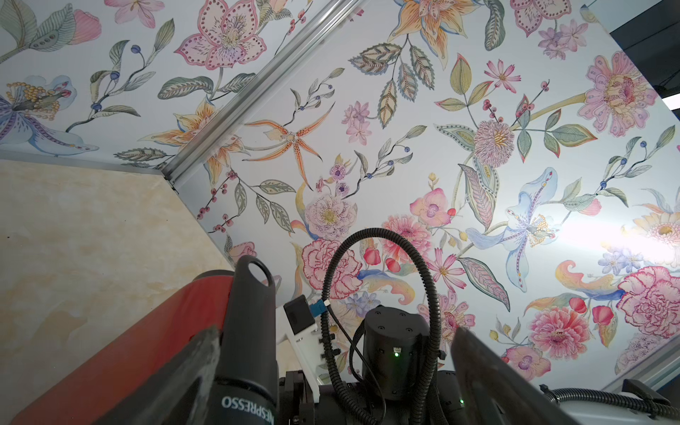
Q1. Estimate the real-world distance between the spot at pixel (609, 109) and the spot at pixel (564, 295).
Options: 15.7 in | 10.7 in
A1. 15.7 in

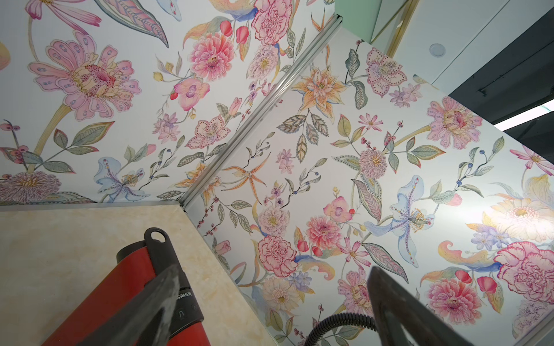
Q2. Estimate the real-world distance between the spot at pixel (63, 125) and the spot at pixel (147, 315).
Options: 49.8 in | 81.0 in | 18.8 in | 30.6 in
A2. 18.8 in

